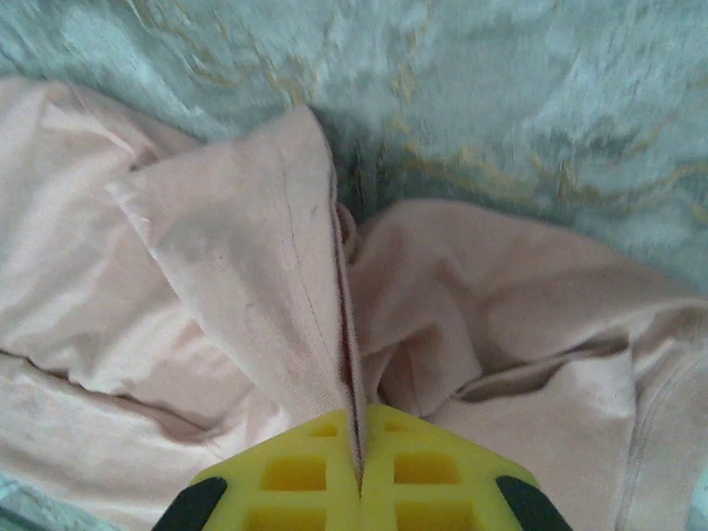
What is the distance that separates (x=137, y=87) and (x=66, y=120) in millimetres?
56

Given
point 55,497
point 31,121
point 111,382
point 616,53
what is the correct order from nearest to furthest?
point 616,53 < point 31,121 < point 111,382 < point 55,497

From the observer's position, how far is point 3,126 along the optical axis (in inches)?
10.65

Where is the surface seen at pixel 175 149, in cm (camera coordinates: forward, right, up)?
(22.5, -9.4, 6.1)

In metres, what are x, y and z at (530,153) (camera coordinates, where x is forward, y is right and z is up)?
(0.159, 0.065, 0.042)

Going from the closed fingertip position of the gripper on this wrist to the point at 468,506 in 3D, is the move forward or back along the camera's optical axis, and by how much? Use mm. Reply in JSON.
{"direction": "back", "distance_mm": 35}

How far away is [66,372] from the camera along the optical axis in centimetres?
32.0

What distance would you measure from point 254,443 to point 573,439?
172 mm

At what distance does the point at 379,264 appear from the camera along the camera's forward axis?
177mm

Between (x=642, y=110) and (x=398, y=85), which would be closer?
(x=642, y=110)

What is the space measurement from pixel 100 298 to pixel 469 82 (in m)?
0.260

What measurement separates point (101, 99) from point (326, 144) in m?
0.157

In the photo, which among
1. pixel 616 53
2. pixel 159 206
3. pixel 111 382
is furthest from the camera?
pixel 111 382

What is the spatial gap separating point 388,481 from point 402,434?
15mm

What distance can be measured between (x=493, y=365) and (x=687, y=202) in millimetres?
87

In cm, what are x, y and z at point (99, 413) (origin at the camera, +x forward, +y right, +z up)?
(31.2, -18.7, -10.7)

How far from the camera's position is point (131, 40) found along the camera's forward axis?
22.2cm

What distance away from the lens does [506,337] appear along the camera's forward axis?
16.4 cm

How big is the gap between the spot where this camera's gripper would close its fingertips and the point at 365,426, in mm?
15

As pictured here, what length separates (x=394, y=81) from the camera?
6.80 inches

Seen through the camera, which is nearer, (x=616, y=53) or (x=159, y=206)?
(x=616, y=53)

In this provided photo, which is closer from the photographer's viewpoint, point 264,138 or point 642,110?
point 642,110

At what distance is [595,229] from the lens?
6.14 inches

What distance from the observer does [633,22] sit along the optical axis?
0.450 ft

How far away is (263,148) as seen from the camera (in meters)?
0.179

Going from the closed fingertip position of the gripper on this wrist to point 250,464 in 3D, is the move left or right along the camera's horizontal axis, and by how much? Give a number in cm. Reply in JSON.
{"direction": "left", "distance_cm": 1.8}

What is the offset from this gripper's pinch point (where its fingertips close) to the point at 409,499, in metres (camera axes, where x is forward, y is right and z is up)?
(-0.034, 0.006, 0.003)
